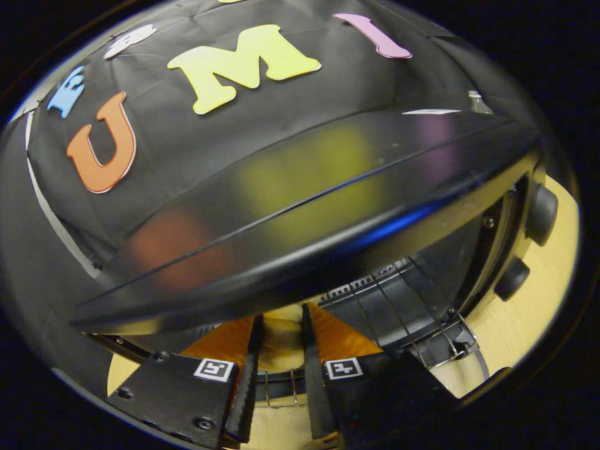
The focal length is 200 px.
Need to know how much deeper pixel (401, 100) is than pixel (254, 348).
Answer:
approx. 12.4 inches
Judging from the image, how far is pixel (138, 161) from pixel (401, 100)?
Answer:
approx. 27.8 inches
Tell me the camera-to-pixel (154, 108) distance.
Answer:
approx. 12.9 inches
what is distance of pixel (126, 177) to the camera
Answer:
approx. 14.7 inches
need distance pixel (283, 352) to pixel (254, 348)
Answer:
approx. 1.1 inches
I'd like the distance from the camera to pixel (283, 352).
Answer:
approx. 4.0 inches
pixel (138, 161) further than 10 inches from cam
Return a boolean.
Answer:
true
